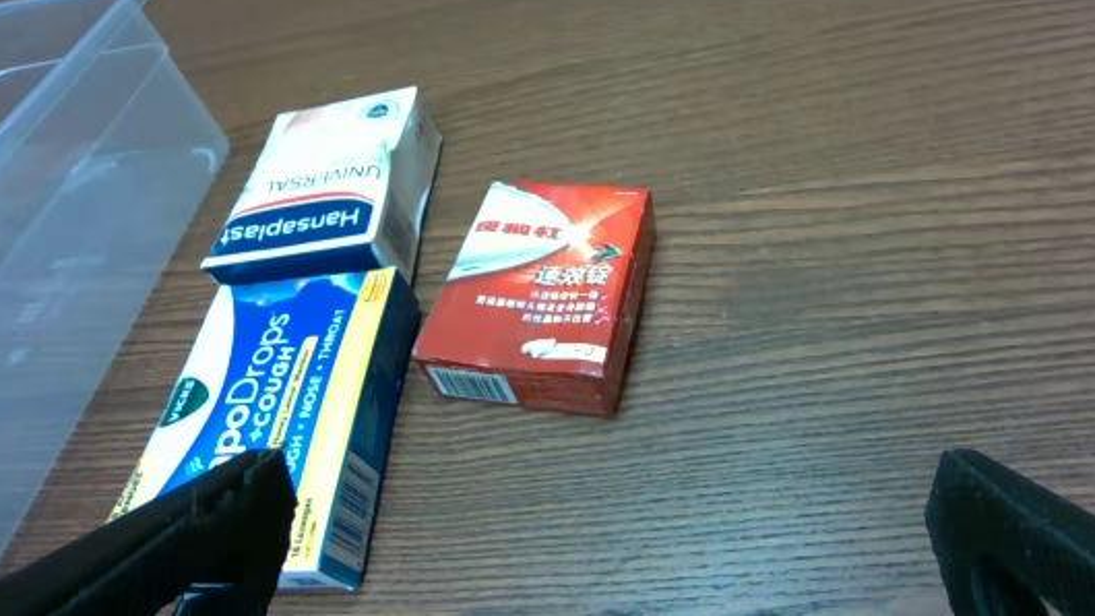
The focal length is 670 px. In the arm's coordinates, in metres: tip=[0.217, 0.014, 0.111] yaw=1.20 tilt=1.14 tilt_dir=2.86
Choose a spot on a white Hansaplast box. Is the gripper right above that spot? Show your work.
White Hansaplast box: pixel (329, 182)
Where the gripper would land: below the picture
Gap right in the picture ~ -0.139 m
Gap up in the picture ~ 0.172 m
Picture right, in the arm's axes = (cos(yaw), sin(yaw)) = (cos(1.20), sin(1.20)) = (0.362, 0.932)
Picture up, in the arm's axes = (-sin(yaw), cos(yaw)) = (-0.932, 0.362)
Move = gap right * picture right + gap up * picture up = -0.139 * (0.362, 0.932) + 0.172 * (-0.932, 0.362) = (-0.211, -0.067) m
New position = tip + move = (0.217, 0.014) + (-0.211, -0.067) = (0.006, -0.053) m
Distance to move = sqrt((-0.211)**2 + (-0.067)**2) = 0.221 m
Lined up (within 0.02 m)? 0.221 >= 0.02, so no
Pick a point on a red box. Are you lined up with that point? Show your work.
Red box: pixel (540, 294)
Where the gripper would land: below the picture
Gap right in the picture ~ -0.042 m
Gap up in the picture ~ 0.108 m
Picture right, in the arm's axes = (cos(yaw), sin(yaw)) = (cos(1.20), sin(1.20)) = (0.362, 0.932)
Picture up, in the arm's axes = (-sin(yaw), cos(yaw)) = (-0.932, 0.362)
Move = gap right * picture right + gap up * picture up = -0.042 * (0.362, 0.932) + 0.108 * (-0.932, 0.362) = (-0.116, 0.000) m
New position = tip + move = (0.217, 0.014) + (-0.116, 0.000) = (0.101, 0.014) m
Distance to move = sqrt((-0.116)**2 + 0.000**2) = 0.116 m
Lined up (within 0.02 m)? 0.116 >= 0.02, so no
